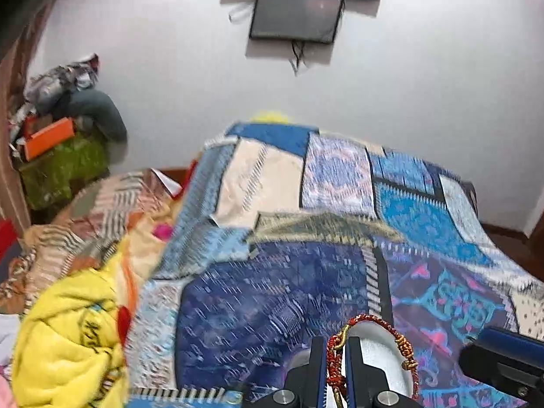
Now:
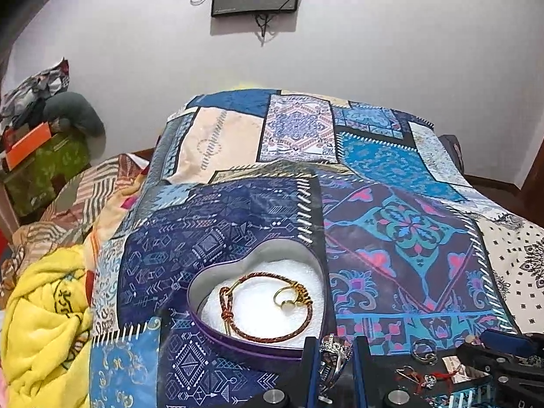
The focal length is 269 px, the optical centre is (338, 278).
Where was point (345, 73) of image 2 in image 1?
[373, 112]
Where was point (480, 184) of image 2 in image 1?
[494, 233]
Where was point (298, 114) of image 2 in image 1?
[337, 159]
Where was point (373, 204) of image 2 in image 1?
[431, 281]
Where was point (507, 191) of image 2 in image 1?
[516, 240]
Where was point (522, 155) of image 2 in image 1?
[533, 203]
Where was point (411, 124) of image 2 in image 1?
[441, 178]
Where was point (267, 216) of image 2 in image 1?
[338, 288]
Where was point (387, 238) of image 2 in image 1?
[445, 318]
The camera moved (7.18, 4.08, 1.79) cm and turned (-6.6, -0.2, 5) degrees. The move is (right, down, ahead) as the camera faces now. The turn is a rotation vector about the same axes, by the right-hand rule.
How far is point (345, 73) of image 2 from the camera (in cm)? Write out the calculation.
In image 1: (373, 112)
Lens distortion: too large to triangulate
Depth: about 109.7 cm
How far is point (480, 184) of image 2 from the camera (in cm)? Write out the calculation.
In image 1: (494, 233)
Lens distortion: too large to triangulate
Depth: about 181.2 cm
